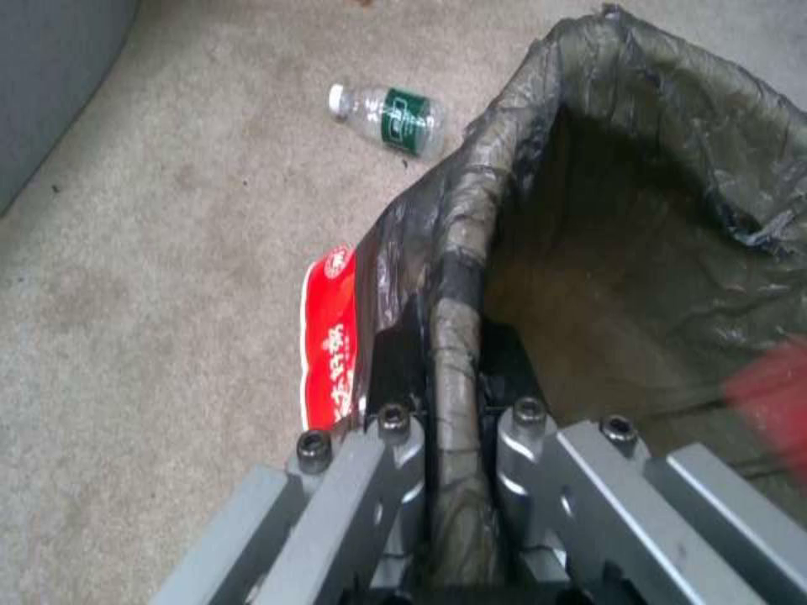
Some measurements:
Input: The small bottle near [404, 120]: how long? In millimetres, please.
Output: Probably 173 millimetres.
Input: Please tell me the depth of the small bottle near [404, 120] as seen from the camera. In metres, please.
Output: 0.577 metres, roughly.
